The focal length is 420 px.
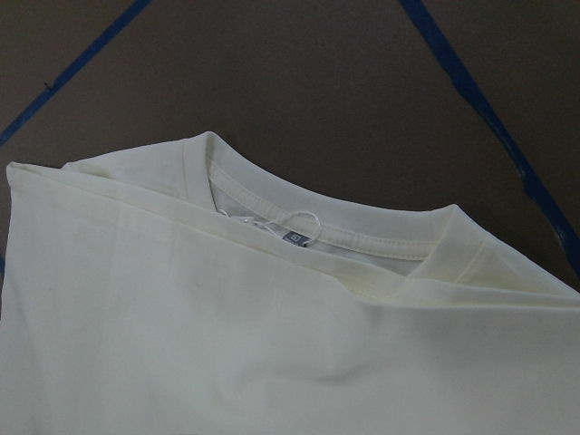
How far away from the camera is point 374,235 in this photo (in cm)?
25.5

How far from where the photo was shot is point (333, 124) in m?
0.264

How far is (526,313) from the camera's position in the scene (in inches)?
8.64

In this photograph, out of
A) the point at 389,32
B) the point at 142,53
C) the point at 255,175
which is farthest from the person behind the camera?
the point at 142,53

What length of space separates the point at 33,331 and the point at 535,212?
0.385 meters

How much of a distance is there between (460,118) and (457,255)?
77mm

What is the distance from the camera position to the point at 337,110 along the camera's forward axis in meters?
0.263

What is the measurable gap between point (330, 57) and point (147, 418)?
29.0 centimetres

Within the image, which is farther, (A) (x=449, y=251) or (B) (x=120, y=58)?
(B) (x=120, y=58)

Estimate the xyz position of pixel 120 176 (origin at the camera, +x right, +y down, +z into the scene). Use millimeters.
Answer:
(-132, -31, 323)

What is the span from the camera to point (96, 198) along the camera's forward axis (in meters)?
0.330

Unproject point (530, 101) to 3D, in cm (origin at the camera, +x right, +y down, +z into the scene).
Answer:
(12.8, -6.1, 22.4)

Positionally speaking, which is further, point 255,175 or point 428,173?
point 255,175

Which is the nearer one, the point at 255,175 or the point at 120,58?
the point at 255,175

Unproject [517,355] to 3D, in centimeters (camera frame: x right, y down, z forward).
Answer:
(12.1, 7.5, 22.5)

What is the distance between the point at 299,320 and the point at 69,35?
295 millimetres

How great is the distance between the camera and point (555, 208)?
8.70 inches

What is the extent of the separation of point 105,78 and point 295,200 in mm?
188

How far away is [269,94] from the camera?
0.917 ft

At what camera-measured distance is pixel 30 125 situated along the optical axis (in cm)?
36.0

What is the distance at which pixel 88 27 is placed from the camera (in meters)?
0.336

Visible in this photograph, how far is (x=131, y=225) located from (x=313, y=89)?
0.556 ft

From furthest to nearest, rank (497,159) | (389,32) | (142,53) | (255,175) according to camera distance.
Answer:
(142,53)
(255,175)
(389,32)
(497,159)
